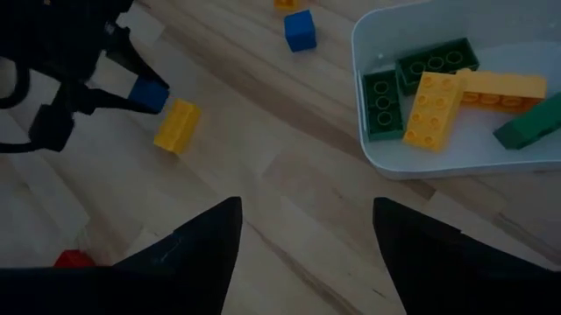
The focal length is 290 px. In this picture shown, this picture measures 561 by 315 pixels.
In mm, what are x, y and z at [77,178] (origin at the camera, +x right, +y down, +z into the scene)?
(-291, 28, 400)

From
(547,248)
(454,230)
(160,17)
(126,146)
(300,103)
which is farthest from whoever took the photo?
(160,17)

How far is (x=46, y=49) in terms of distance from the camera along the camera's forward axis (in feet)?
0.73

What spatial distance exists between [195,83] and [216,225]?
0.34 meters

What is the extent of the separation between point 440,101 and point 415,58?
6.3 cm

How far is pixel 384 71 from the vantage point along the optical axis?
0.28 metres

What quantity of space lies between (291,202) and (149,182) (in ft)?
0.62

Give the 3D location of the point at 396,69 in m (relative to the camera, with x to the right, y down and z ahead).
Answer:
(0.112, -0.089, 0.279)

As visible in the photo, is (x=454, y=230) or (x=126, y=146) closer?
(x=454, y=230)

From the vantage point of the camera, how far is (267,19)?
366mm

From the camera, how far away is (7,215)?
0.42 meters

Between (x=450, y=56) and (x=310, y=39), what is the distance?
0.14 metres

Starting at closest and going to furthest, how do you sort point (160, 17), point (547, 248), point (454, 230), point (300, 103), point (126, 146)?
point (454, 230) → point (547, 248) → point (300, 103) → point (126, 146) → point (160, 17)

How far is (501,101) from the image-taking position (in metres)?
0.24

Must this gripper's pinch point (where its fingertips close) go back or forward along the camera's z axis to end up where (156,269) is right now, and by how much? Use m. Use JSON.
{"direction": "back", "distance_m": 0.053}

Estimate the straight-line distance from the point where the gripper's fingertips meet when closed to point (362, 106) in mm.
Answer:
160

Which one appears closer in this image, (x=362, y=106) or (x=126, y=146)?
(x=362, y=106)

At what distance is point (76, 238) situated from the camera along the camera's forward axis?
0.38 m

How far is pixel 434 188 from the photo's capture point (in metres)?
0.26

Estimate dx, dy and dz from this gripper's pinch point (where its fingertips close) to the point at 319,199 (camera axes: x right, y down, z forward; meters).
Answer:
(0.027, 0.022, 0.183)

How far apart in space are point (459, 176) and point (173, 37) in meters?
0.40

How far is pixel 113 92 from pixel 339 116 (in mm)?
337

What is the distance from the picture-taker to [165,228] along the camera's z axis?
338mm

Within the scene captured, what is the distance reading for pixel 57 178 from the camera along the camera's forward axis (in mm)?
412

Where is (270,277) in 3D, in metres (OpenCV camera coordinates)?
(-0.013, 0.121, 0.289)

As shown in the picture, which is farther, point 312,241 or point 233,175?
point 233,175

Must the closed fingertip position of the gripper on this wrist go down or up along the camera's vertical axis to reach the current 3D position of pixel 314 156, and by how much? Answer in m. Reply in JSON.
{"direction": "up", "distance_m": 0.022}
